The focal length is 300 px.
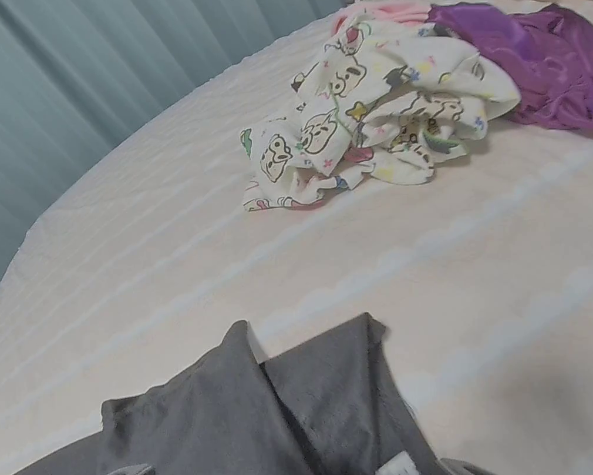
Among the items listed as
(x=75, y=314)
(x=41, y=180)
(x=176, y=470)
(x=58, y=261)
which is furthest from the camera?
(x=41, y=180)

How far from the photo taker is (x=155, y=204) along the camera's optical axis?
44.8cm

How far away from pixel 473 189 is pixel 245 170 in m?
0.256

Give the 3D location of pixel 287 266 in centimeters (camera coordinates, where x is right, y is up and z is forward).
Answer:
(-0.7, -2.1, 23.1)

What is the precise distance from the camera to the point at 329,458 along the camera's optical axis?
4.76 inches

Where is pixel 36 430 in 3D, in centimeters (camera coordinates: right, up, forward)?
(-30.3, -20.0, 23.0)

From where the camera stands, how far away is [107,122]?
1.320 m

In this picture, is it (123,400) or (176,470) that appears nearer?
(176,470)

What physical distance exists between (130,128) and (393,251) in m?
1.555

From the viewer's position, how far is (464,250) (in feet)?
0.591

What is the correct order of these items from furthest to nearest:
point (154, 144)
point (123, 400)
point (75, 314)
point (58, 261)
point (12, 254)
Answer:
point (12, 254)
point (154, 144)
point (58, 261)
point (75, 314)
point (123, 400)

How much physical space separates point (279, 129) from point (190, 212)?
6.14 inches

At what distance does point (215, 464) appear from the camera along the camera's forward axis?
0.135 meters

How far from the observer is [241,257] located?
26.4cm

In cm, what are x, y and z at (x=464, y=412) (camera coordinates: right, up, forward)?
(8.2, -7.8, 11.8)

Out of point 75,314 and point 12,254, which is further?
point 12,254

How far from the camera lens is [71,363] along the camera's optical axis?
0.278 m

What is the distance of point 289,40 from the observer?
929 millimetres

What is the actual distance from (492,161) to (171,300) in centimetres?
30.0

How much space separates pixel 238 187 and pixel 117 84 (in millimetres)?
1326

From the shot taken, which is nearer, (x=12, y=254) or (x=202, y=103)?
(x=202, y=103)

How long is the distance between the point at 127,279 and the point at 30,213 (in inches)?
67.86

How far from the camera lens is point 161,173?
21.08 inches
